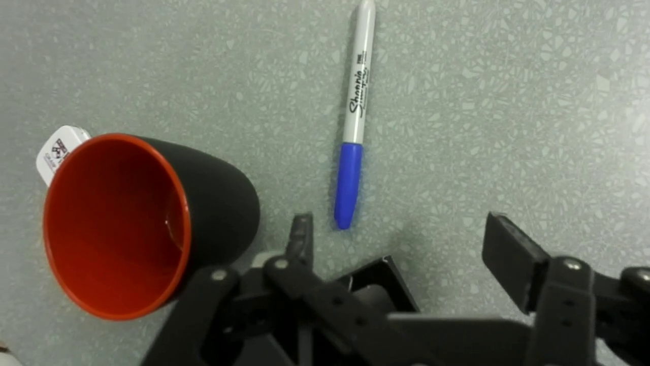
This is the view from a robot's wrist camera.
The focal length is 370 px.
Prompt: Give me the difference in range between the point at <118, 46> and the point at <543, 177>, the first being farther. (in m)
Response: 0.089 metres more distance.

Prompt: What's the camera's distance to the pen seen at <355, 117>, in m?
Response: Around 0.225 metres.

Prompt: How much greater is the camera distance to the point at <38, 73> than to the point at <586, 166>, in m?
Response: About 0.122 metres.

